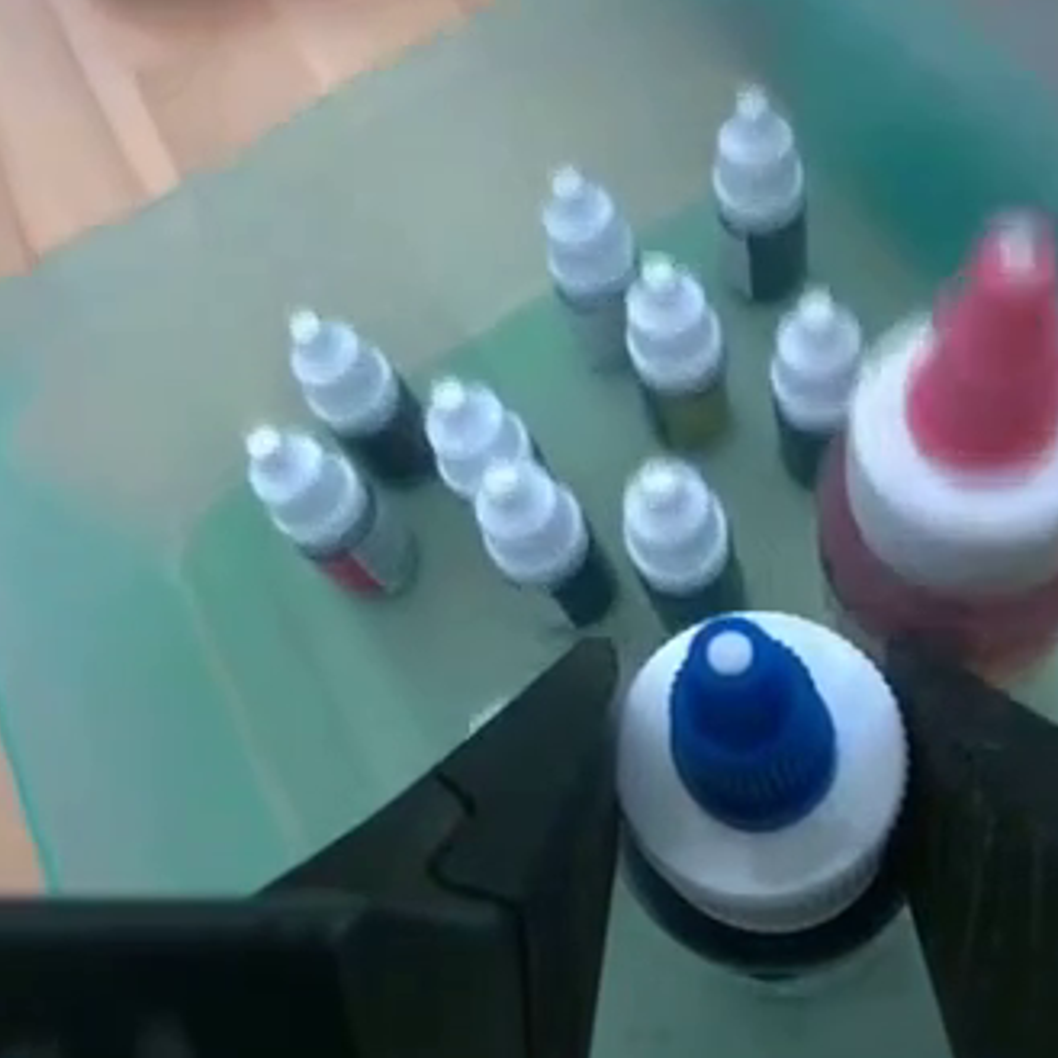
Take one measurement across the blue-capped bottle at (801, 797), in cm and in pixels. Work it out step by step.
Physical span ≈ 2.4 cm
Edges: (619, 797), (902, 797)
Apparent span = 902 - 619 = 283 px
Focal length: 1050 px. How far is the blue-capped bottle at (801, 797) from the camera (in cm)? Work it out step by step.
Depth = focal length · physical span / apparent span = 1050 · 2.4 / 283 = 8.9 cm
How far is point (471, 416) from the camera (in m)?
0.183
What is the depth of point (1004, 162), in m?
0.212
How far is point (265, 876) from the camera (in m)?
0.201
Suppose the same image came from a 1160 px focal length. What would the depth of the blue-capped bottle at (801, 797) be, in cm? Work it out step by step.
Depth = focal length · physical span / apparent span = 1160 · 2.4 / 283 = 9.8 cm
